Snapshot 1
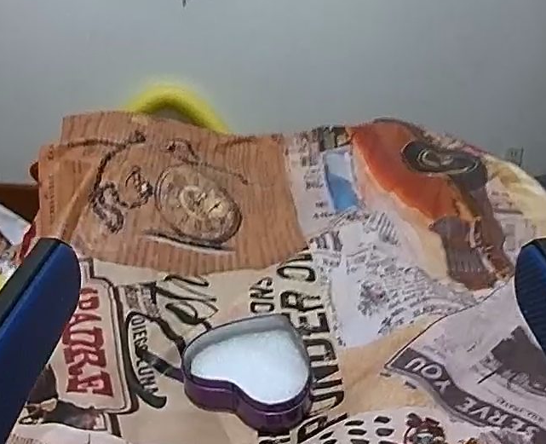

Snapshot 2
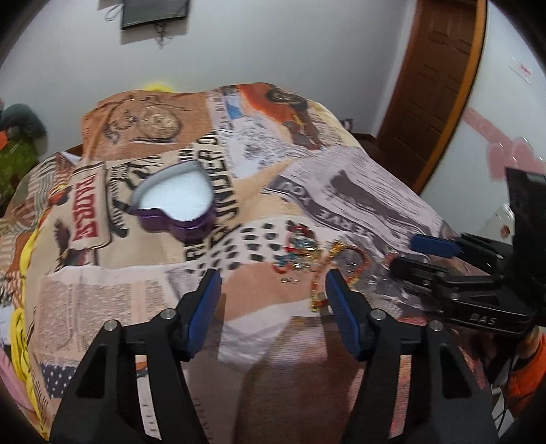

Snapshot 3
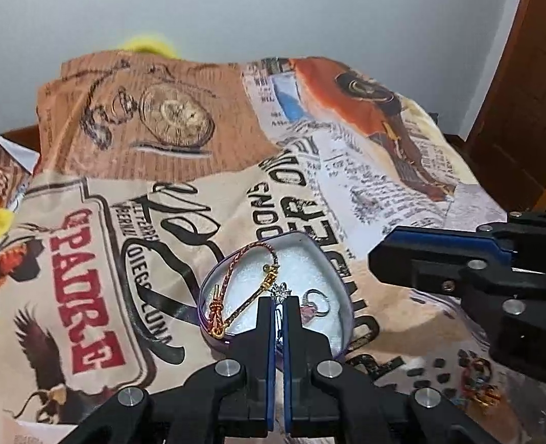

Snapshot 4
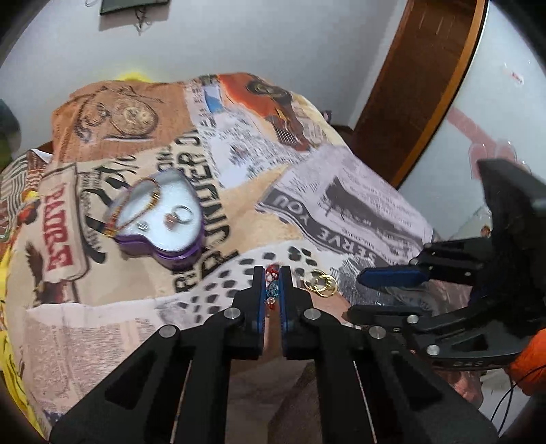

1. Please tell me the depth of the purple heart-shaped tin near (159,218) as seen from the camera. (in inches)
7.0 inches
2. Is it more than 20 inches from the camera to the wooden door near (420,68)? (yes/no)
yes
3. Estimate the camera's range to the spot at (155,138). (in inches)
15.3 inches
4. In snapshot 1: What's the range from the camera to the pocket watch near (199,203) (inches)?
29.3 inches
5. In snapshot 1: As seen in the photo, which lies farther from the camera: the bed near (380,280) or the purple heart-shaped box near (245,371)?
the bed
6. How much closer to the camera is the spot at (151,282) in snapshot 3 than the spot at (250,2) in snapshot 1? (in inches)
47.9 inches
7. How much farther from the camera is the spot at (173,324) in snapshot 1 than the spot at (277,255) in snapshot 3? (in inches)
9.4 inches
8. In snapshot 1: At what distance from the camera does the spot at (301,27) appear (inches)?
58.3 inches
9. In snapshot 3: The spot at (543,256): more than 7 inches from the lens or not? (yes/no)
no
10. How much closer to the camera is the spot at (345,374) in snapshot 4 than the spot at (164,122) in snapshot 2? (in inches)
16.2 inches
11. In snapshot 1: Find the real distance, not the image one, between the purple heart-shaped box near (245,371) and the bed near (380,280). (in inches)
7.7 inches
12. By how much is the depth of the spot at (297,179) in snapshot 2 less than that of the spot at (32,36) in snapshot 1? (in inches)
44.9 inches
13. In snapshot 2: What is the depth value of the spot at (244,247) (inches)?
6.6 inches
